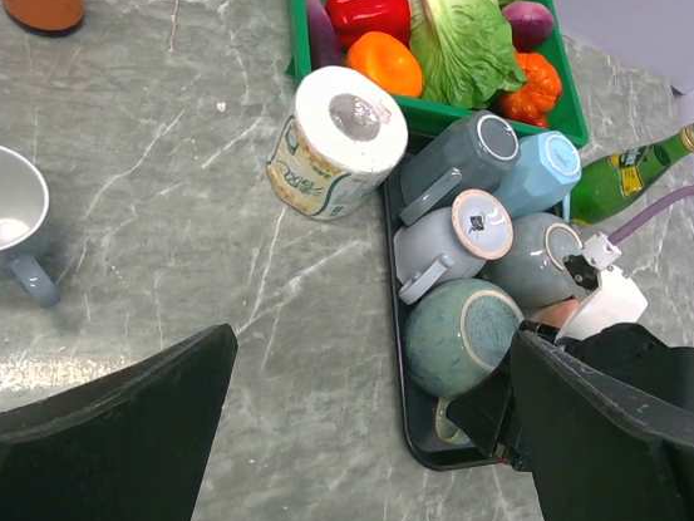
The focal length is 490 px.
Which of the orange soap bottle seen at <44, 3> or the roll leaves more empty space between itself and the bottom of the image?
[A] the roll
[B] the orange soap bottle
B
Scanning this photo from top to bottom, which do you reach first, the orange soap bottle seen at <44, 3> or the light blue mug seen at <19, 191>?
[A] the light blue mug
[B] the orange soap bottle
B
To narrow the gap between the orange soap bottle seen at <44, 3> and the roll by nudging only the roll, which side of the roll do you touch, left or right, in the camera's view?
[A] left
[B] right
B
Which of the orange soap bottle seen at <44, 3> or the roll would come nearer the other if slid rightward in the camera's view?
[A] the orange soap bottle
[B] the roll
A
